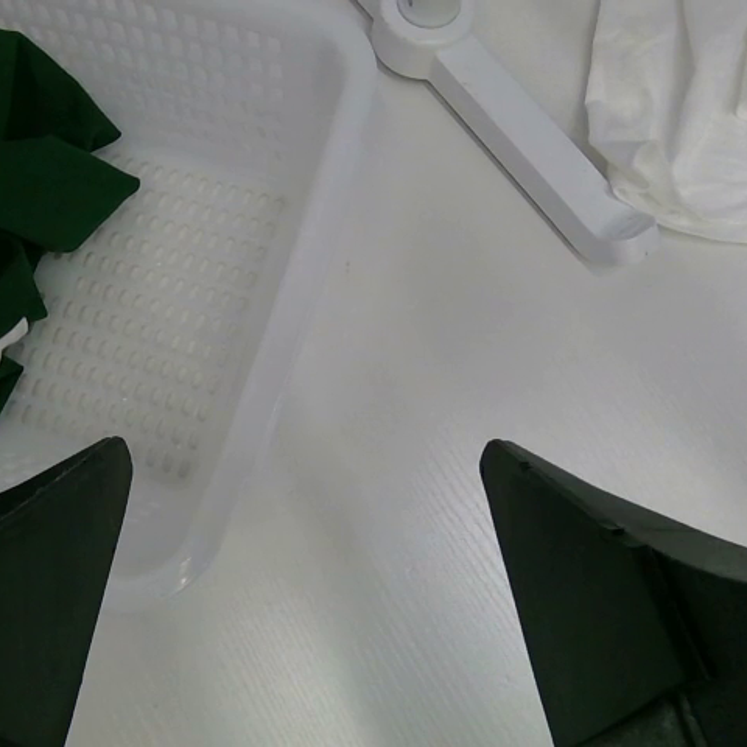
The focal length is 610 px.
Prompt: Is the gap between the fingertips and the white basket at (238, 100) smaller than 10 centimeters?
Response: no

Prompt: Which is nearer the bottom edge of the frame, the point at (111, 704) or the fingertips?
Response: the point at (111, 704)

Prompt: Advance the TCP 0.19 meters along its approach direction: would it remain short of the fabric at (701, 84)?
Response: yes

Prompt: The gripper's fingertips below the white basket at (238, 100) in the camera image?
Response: yes

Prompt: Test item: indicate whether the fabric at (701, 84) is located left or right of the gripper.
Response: right

